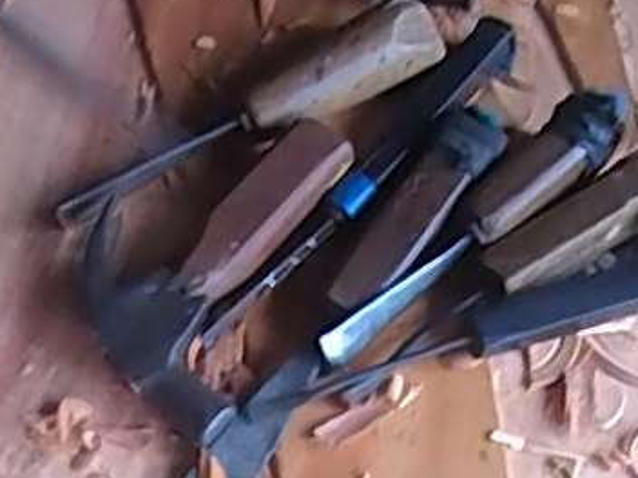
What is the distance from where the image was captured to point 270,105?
47.6cm

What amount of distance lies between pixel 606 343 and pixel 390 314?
10.0cm

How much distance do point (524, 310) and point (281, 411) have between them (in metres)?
0.111

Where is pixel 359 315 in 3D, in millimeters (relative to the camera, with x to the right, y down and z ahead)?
(17, 32, 423)

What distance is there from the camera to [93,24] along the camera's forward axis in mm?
546

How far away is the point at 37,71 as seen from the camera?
0.523m

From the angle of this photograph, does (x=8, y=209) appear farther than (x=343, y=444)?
Yes

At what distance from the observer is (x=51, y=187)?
48.4 cm

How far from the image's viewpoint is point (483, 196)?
46.4 cm

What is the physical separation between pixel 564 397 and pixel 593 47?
0.693 ft

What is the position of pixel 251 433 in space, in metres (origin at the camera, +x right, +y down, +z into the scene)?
(-0.027, 0.078, 0.409)

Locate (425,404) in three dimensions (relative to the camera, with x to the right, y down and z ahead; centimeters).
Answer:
(4.4, 7.0, 43.2)

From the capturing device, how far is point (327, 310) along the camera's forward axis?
1.414 feet

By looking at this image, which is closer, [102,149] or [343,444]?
[343,444]

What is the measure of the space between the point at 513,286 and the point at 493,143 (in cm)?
6.8

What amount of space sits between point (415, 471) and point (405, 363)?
0.044 m

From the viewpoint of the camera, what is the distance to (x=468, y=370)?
1.440 ft

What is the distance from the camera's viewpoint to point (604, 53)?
561mm

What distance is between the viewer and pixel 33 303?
0.445m

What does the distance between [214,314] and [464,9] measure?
21.9cm

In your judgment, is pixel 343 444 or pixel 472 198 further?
pixel 472 198
